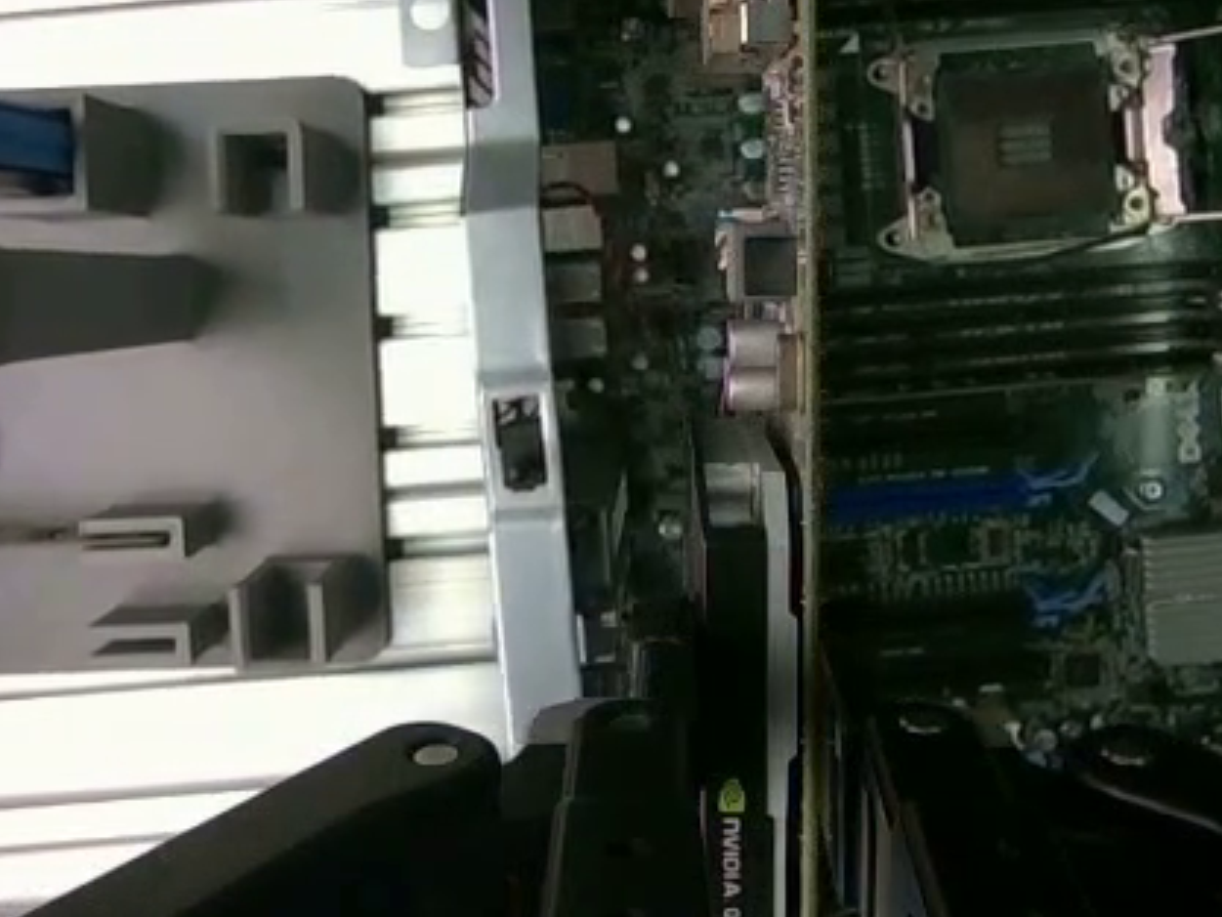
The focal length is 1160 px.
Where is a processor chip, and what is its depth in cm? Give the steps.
Location: (1027, 136)
Opposite edges: (939, 155), (1115, 155)
Size in pixels = 1115 - 939 = 176 px
Physical size ≈ 5.9 cm
Depth = focal length · physical size / size in pixels = 1160 · 5.9 / 176 = 38.9 cm
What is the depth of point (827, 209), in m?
0.388
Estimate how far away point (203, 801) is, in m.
0.416
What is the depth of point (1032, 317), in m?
0.391
